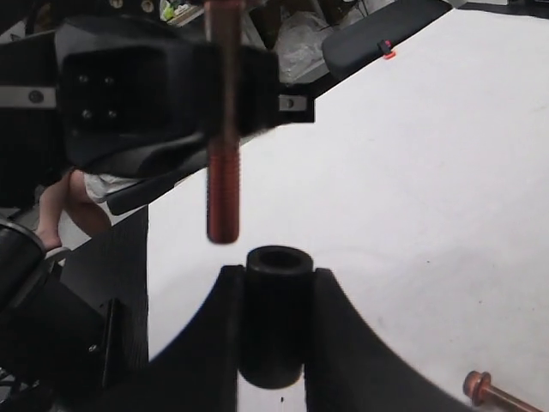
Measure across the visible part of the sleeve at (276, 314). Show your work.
Physical span ≈ 3.6 cm
Edges: (273, 389), (279, 246)
Span in the image = √((279 − 273)² + (389 − 246)²) = 143 px
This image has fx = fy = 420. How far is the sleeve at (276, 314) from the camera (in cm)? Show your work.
Distance = focal length × physical span ÷ span in the image = 420 × 3.6 ÷ 143 = 10.6 cm
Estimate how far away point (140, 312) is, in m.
0.47
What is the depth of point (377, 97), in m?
0.56
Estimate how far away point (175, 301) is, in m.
0.45
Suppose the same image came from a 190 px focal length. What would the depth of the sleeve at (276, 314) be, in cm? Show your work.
Distance = focal length × physical span ÷ span in the image = 190 × 3.6 ÷ 143 = 4.8 cm
